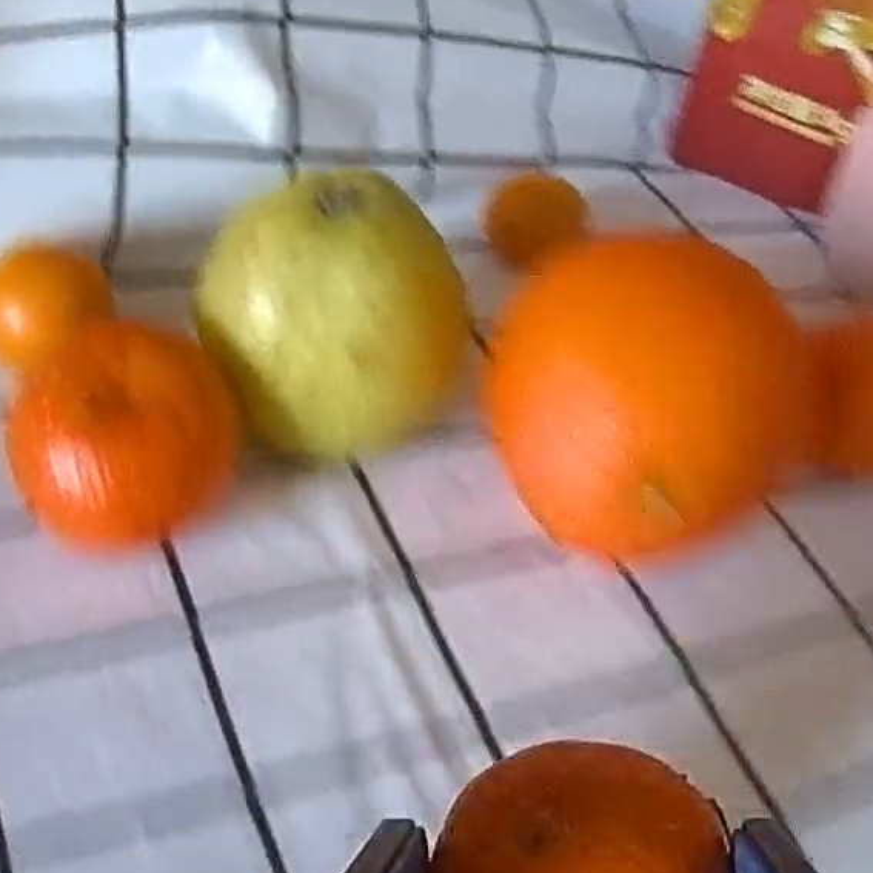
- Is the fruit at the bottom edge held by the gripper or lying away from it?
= It is between the gripper's jaws and looks held.
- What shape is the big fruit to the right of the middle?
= It is round, like a ball.
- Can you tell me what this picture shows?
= Several orange fruits and one yellow-green fruit sit on a light cloth with dark grid lines, with part of a red and gold item in the top right corner and another orange fruit between gripper jaws at the bottom.
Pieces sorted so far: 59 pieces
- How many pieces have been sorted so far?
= So far, 59 pieces have been sorted.
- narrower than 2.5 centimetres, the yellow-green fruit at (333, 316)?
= no
